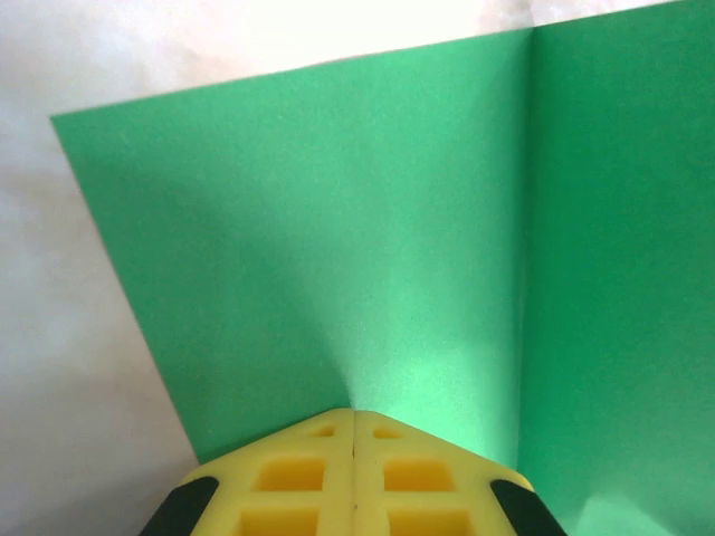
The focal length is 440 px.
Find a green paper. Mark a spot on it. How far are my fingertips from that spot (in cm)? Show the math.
Where the fingertips would meet: pixel (354, 432), depth: about 9.4 cm
Green paper: pixel (308, 226), depth: about 7.0 cm
Forward = object depth - fingertip depth = 7.0 - 9.4 = -2.4 cm
Right of the fingertips: about -0.7 cm
Down from the fingertips: about -4.2 cm
Straight-line distance = sqrt(forward^2 + right^2 + down^2) = sqrt((-2.4)^2 + (-0.7)^2 + (-4.2)^2) = 4.9 cm
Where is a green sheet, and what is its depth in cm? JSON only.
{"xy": [365, 233], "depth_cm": 7.7}
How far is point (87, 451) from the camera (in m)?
0.061
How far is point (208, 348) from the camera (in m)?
0.067
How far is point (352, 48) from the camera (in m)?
0.069
